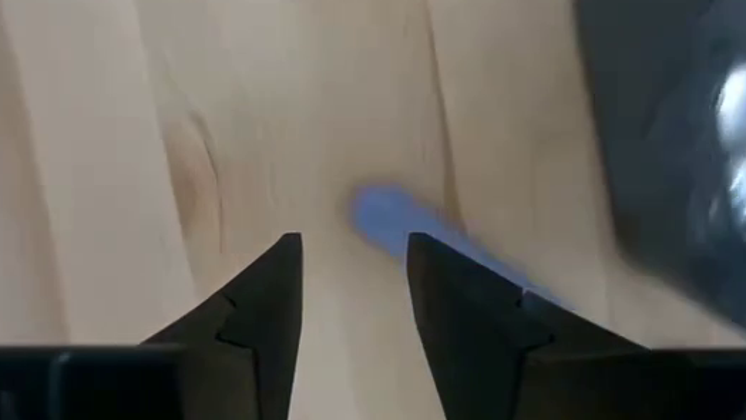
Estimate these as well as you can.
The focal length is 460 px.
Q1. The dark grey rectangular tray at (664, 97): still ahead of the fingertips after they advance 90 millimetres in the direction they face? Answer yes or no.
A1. No.

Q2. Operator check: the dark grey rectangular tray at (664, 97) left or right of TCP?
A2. right

